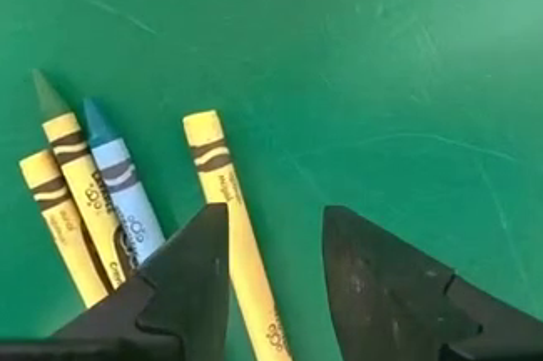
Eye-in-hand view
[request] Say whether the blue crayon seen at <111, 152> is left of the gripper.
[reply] Yes
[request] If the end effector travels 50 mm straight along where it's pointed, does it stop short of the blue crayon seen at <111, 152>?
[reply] No
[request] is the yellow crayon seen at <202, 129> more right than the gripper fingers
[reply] No
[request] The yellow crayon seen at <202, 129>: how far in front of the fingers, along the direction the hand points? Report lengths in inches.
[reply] 1.0 in.
